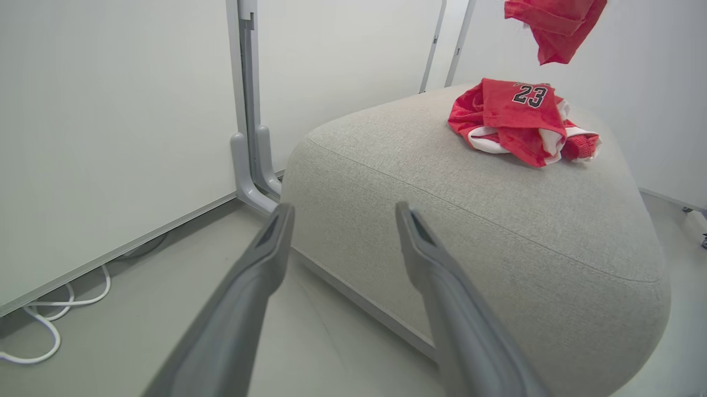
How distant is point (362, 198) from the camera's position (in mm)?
391

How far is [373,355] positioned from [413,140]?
1.306ft

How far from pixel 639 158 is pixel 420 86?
3.318ft

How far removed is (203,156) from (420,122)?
48.7 cm

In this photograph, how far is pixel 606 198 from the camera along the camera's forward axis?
346mm

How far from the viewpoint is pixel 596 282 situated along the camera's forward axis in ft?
0.867

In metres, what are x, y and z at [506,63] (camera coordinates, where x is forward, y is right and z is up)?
(1.203, 0.692, 0.580)

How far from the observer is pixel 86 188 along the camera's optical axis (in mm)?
447

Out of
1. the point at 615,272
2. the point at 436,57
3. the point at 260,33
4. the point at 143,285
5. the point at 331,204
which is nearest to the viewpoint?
the point at 615,272

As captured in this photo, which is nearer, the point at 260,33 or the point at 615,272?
the point at 615,272

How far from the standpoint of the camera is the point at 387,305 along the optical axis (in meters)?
0.429

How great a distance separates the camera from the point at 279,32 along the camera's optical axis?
0.648 meters

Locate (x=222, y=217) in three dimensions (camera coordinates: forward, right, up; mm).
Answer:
(762, -373, -75)

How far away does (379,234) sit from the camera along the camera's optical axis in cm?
38.5

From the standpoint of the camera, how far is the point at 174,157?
0.561 metres

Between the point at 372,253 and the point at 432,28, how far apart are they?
4.380ft

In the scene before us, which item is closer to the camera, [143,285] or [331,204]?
[331,204]

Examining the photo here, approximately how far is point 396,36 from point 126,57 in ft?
3.113

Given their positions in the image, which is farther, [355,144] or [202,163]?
[202,163]

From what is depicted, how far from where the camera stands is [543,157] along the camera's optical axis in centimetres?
37.0

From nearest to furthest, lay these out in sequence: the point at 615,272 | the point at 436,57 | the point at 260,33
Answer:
the point at 615,272 → the point at 260,33 → the point at 436,57

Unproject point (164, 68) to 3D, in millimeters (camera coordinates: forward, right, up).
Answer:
(479, -347, 224)

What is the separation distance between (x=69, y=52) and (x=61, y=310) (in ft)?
1.549
